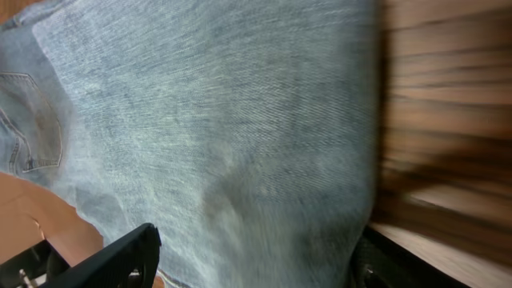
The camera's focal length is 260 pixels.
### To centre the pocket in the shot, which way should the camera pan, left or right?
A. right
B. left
B

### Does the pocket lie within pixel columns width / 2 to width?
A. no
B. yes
A

